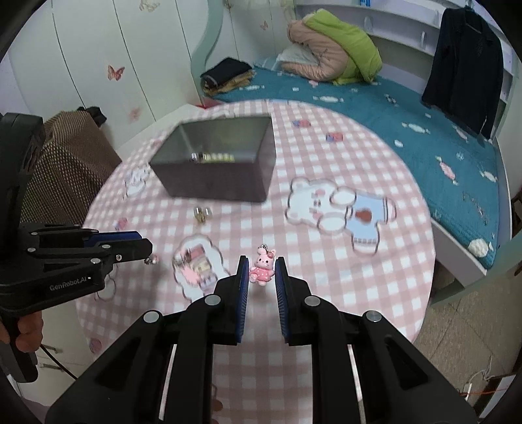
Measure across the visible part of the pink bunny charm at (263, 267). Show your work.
Real size ≈ 2.3 cm
Opposite edges: (257, 283), (270, 250)
Size in the image = √((270 − 257)² + (283 − 250)²) = 35 px
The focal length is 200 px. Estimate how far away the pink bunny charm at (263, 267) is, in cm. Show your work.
Depth = focal length × real size ÷ size in the image = 200 × 2.3 ÷ 35 = 13.1 cm
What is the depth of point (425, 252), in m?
0.17
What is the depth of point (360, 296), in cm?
16.0
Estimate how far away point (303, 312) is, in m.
0.07
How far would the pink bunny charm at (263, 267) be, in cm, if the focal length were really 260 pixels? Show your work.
Depth = focal length × real size ÷ size in the image = 260 × 2.3 ÷ 35 = 17.1 cm
